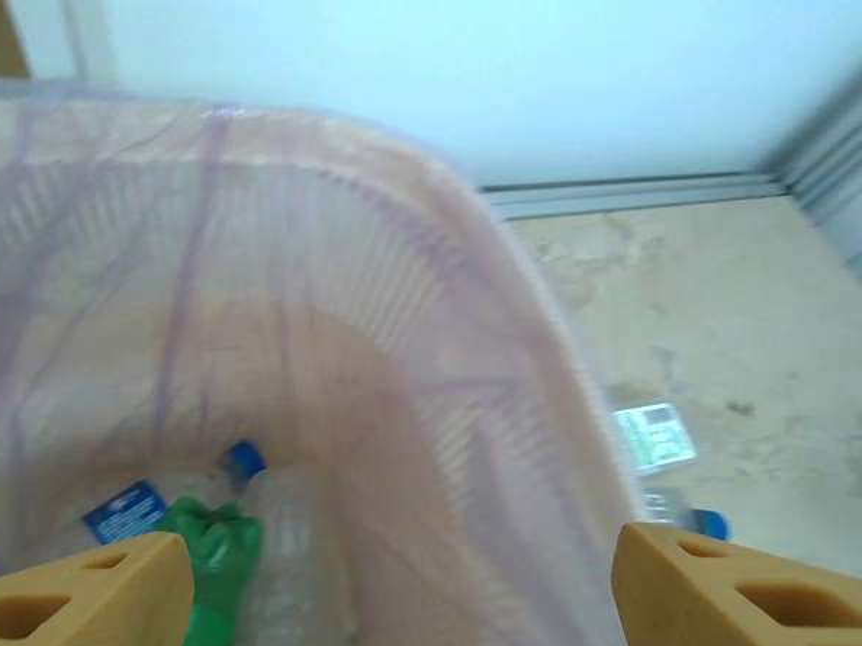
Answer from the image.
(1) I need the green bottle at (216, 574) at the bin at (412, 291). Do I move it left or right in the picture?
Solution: right
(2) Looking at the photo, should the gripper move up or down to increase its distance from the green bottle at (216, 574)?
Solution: up
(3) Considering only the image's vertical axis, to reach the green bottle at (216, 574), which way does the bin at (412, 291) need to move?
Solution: down
